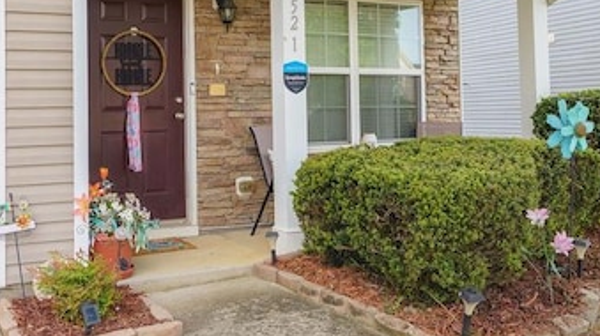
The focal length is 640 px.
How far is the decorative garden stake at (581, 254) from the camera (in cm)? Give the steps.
Edge pixels: (578, 236), (581, 276)
Physical size ≈ 24.6 cm
Size in pixels = √((581 − 578)² + (276 − 236)²) = 40 px
Depth = focal length × physical size ÷ size in pixels = 640 × 24.6 ÷ 40 = 393.6 cm
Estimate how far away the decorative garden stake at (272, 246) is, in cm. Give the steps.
Edge pixels: (272, 229), (272, 264)
Physical size ≈ 24.1 cm
Size in pixels = 264 − 229 = 35 px
Depth = focal length × physical size ÷ size in pixels = 640 × 24.1 ÷ 35 = 440.7 cm
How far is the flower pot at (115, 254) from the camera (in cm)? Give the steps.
Edge pixels: (118, 238), (118, 278)
Physical size ≈ 25.6 cm
Size in pixels = 278 − 238 = 40 px
Depth = focal length × physical size ÷ size in pixels = 640 × 25.6 ÷ 40 = 409.6 cm
